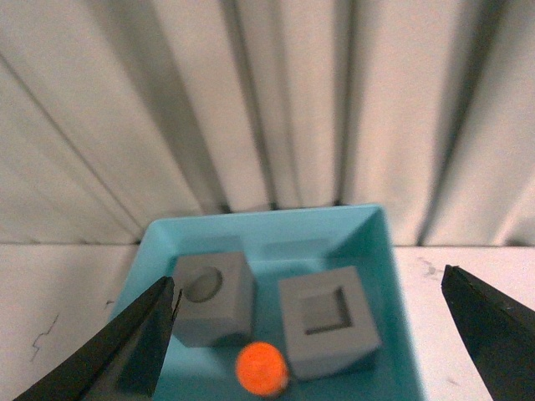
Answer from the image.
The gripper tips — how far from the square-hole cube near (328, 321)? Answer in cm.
26.1 cm.
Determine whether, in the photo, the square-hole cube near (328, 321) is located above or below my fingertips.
Below.
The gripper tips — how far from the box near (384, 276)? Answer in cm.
31.1 cm.
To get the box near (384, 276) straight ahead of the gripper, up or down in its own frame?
Down.
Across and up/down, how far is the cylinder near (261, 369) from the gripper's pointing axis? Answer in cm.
Left: 1.5 cm, down: 22.5 cm.
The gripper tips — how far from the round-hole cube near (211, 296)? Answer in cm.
29.9 cm.
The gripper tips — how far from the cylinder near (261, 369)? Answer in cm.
25.4 cm.
